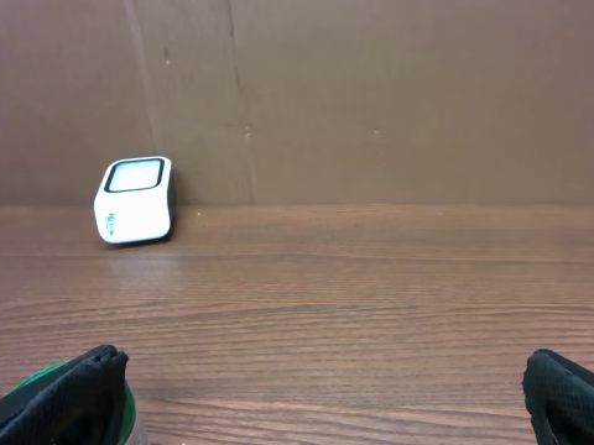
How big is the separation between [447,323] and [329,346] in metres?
0.11

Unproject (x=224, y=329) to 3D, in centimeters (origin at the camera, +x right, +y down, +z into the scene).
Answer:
(-6.8, 10.2, 38.9)

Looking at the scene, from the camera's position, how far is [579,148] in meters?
0.55

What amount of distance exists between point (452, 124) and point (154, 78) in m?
0.44

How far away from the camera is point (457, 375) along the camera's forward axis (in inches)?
12.30

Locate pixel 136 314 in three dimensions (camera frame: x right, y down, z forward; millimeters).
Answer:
(-161, 93, 422)

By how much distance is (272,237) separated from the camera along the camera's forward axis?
0.55m

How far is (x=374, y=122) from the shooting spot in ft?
1.89

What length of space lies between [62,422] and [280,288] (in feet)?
1.21

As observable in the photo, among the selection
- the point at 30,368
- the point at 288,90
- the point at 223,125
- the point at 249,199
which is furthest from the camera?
the point at 249,199

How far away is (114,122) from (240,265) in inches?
12.93

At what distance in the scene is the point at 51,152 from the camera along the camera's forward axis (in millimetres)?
680

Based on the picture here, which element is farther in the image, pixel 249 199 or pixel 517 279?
pixel 249 199

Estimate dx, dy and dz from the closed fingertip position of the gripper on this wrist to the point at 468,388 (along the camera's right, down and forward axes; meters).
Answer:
(0.124, 0.095, 0.205)

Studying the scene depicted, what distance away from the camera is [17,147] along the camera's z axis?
68.6cm

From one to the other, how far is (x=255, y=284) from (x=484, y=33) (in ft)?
1.42

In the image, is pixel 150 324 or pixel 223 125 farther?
pixel 223 125

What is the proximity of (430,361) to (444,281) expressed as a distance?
0.411ft

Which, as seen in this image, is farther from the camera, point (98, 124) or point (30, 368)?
point (98, 124)

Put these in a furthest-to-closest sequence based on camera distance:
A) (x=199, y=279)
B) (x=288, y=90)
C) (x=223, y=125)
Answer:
(x=223, y=125), (x=288, y=90), (x=199, y=279)

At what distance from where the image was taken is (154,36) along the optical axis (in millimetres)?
572

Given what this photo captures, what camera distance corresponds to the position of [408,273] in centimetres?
44.7

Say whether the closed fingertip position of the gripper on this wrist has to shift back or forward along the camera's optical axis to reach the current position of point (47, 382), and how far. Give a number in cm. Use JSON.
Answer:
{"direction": "back", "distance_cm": 2.0}

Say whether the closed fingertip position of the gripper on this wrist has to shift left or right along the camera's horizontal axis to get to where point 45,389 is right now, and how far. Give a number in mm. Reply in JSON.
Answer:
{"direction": "left", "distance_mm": 51}

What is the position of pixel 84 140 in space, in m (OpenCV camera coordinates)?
(-0.332, -0.130, 0.661)

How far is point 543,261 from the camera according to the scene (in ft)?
1.46

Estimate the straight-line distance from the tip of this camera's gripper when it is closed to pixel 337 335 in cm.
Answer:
28.3
